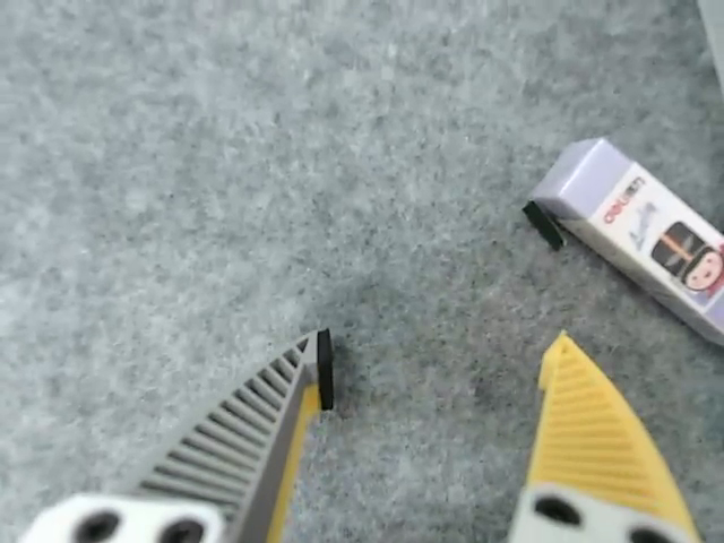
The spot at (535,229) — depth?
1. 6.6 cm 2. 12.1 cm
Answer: 2.
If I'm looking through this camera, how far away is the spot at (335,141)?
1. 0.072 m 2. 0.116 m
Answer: 2.
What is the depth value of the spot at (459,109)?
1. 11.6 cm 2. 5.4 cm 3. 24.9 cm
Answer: 1.
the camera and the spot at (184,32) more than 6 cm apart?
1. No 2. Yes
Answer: 2.
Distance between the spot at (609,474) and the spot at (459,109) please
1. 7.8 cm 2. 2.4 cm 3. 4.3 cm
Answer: 1.
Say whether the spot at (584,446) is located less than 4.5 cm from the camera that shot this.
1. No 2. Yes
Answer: 1.
